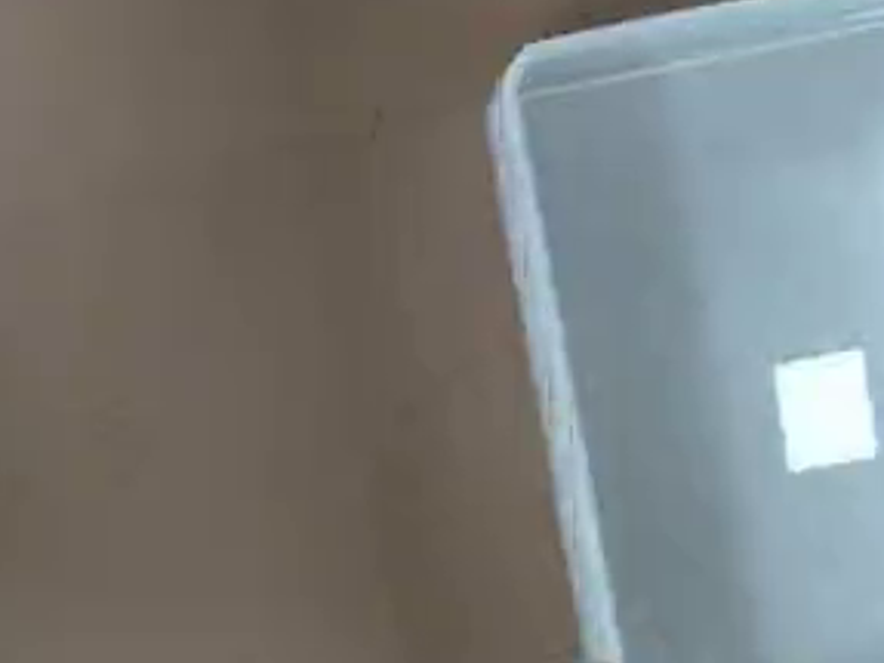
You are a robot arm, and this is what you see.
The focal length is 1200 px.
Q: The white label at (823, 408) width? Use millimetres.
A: Around 36 mm, I'd say.
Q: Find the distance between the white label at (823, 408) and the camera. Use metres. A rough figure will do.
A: I'd say 0.48 m.
